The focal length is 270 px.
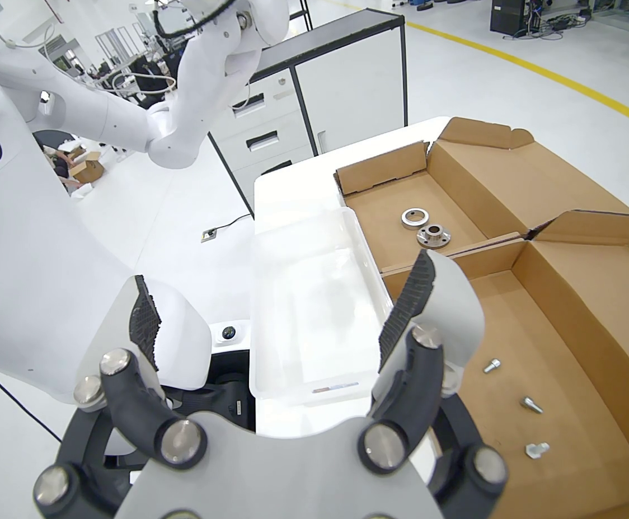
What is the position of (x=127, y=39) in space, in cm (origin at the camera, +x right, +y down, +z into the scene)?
(-312.1, -369.2, 396.2)

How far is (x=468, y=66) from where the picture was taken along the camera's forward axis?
2.610m

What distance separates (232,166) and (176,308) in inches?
30.20

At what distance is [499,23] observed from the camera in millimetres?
2991

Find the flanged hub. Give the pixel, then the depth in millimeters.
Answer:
(431, 236), 502 millimeters

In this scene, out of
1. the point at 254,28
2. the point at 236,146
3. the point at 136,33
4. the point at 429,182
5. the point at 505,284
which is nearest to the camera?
the point at 254,28

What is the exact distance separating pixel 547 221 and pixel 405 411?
0.492 metres

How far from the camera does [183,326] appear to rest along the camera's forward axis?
0.446m

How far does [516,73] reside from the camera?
2306 millimetres

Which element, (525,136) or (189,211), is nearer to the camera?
(525,136)

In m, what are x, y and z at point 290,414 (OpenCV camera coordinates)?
(-0.038, 0.223, 0.379)

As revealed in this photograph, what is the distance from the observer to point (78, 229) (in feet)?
1.101

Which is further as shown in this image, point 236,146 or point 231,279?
point 231,279

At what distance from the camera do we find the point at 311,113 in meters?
0.969

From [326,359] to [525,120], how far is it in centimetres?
233.1

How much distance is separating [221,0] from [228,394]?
0.581 m

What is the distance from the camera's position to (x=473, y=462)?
2.57 inches

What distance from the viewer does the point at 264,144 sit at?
1.018m
